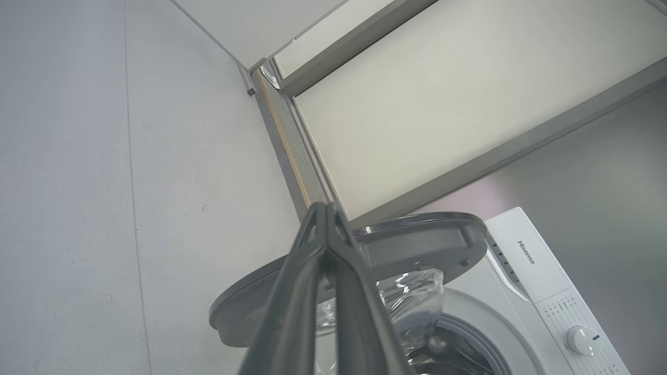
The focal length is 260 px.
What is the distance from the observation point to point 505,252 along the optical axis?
0.595m

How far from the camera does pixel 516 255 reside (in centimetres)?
59.0

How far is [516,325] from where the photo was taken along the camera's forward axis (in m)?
0.544

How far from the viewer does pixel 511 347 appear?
0.536 meters

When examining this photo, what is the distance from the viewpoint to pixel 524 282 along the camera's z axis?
0.573 metres

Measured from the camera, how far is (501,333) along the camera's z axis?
551mm

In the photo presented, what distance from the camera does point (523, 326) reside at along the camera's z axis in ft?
1.779
